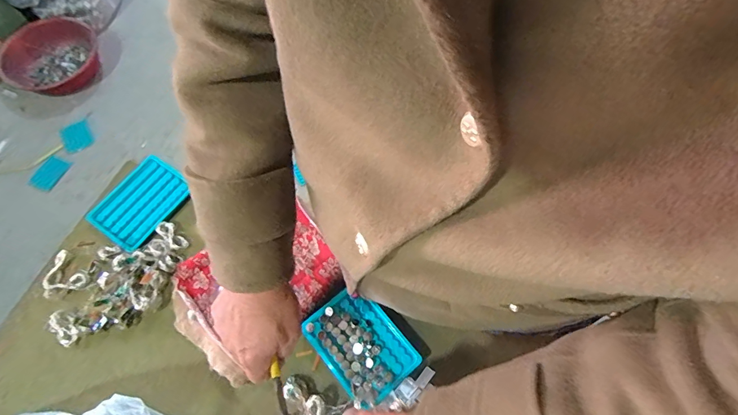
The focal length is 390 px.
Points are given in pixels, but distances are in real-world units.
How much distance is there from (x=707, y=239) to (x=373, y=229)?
139 mm

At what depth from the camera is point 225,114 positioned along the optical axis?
284 mm

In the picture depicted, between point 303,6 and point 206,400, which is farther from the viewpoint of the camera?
point 206,400

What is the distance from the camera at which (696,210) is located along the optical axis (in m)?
0.131

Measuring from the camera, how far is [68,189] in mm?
1344

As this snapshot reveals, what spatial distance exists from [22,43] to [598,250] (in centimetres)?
202.7

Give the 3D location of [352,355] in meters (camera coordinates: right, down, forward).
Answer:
(-0.020, 0.182, 0.478)

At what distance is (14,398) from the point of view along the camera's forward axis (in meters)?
0.468

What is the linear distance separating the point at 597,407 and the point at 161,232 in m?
0.542

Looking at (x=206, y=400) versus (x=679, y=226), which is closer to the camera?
(x=679, y=226)

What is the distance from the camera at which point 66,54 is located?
5.068 feet

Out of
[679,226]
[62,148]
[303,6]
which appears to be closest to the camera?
[679,226]

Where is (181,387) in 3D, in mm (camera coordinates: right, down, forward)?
(-230, 222, 479)

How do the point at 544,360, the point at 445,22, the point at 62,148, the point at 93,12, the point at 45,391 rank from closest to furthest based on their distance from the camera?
1. the point at 445,22
2. the point at 544,360
3. the point at 45,391
4. the point at 62,148
5. the point at 93,12

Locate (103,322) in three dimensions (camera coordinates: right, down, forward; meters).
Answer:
(-0.340, 0.148, 0.499)

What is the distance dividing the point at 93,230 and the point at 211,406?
300 millimetres

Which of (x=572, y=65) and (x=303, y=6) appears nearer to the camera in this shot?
(x=572, y=65)

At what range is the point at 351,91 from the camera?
17.9 cm

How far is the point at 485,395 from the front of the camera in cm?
29.0

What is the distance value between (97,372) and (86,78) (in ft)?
4.829

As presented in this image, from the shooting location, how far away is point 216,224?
0.302 m

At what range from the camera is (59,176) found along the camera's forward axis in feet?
4.437

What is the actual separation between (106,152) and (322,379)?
53.37 inches
